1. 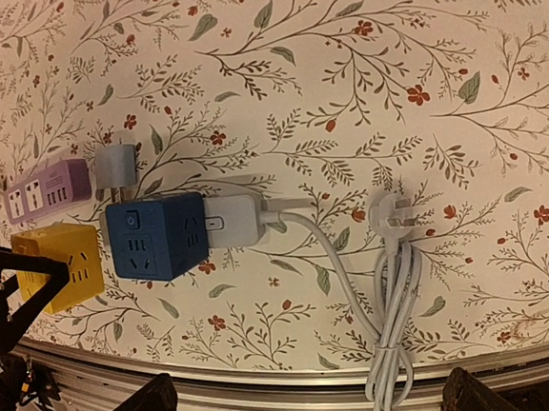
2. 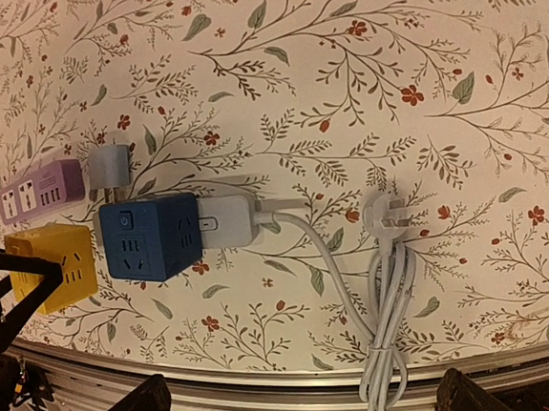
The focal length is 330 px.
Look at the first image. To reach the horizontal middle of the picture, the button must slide right.
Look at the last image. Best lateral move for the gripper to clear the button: right.
